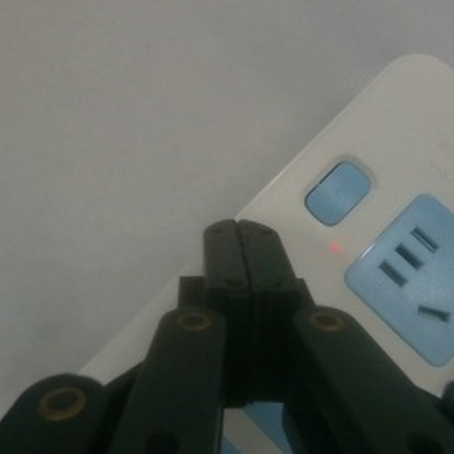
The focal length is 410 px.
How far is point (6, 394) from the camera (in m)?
0.14
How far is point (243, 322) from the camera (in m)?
0.08
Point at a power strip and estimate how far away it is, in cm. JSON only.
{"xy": [430, 212], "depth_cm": 11.0}
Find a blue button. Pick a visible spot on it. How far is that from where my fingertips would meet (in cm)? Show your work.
Where the fingertips would meet: pixel (232, 250), depth ≈ 11.2 cm
Blue button: pixel (341, 190), depth ≈ 11.3 cm
Forward = object depth − fingertip depth = 11.3 − 11.2 = 0.1 cm
Right of the fingertips ≈ 3.0 cm
Down from the fingertips ≈ -1.7 cm
Distance = √(forward² + right² + down²) = √(0.1² + 3.0² + (-1.7)²) = 3.4 cm
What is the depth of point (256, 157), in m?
0.15
